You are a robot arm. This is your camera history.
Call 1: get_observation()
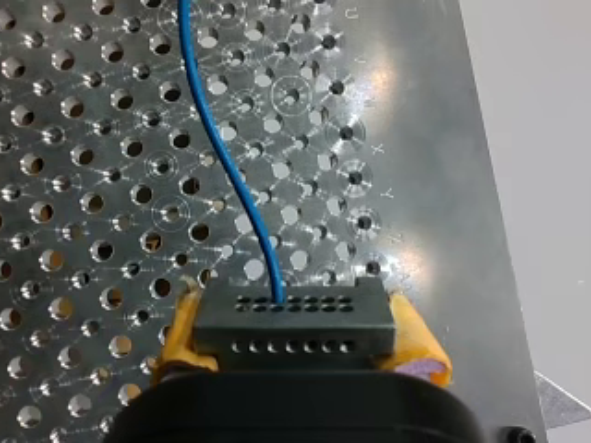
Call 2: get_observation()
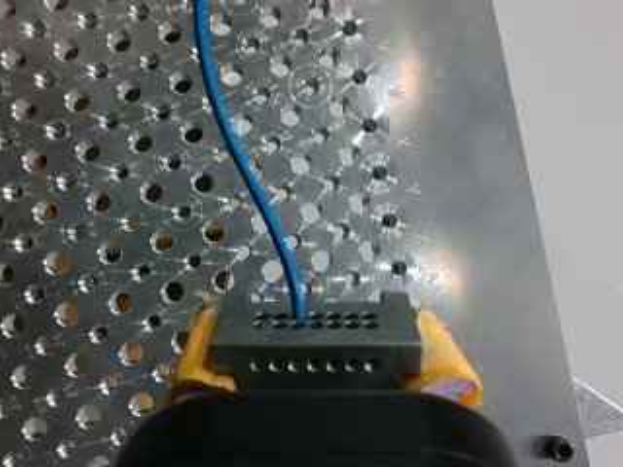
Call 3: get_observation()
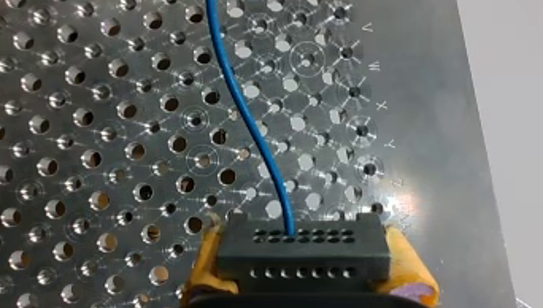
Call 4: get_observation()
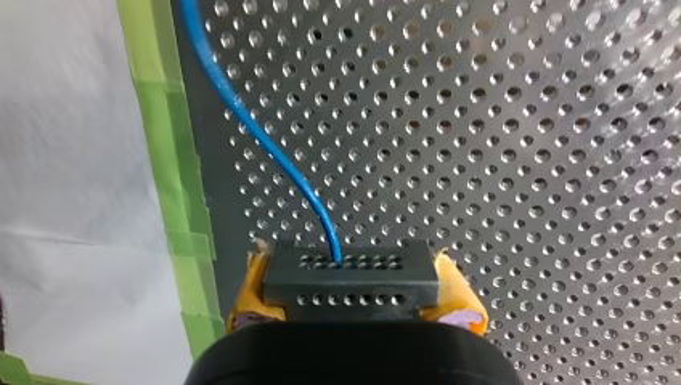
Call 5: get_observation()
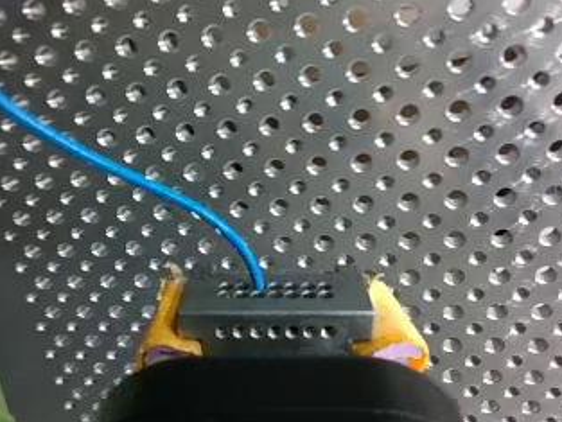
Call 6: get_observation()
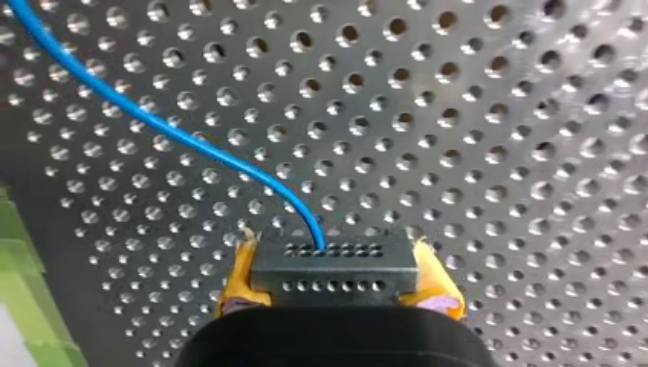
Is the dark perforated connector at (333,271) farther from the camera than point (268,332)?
Yep.
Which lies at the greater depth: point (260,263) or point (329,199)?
It would be point (329,199).
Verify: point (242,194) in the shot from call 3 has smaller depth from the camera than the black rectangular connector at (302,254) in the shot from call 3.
Nope.
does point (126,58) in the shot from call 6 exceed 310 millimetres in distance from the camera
Nope.
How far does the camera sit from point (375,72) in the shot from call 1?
245 millimetres or so.
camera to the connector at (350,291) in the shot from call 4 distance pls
Approximately 112 millimetres.
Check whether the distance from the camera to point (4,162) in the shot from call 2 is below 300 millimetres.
Yep.
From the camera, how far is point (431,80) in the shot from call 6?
The camera is 200 millimetres from point (431,80) in the shot from call 6.
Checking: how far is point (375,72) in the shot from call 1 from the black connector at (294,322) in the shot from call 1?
roughly 163 millimetres
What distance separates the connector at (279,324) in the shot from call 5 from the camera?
I'd say 112 millimetres.
